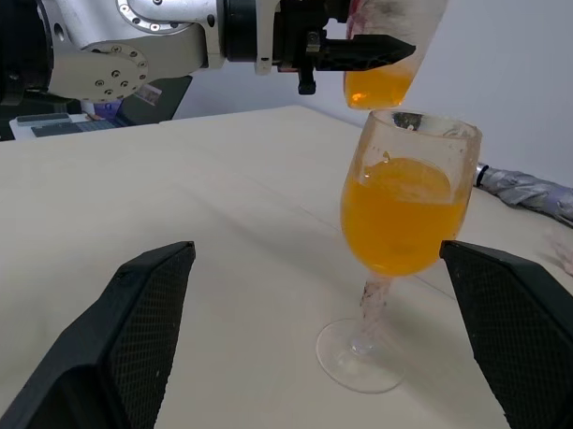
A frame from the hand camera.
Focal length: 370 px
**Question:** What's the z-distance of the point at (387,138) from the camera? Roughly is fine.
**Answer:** 18 centimetres

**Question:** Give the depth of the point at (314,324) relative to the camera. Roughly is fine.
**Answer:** 29 centimetres

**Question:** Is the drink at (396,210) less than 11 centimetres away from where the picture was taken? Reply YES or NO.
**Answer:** NO

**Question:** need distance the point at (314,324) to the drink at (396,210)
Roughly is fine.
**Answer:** 14 centimetres

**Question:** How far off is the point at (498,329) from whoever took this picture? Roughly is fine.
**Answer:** 8 centimetres

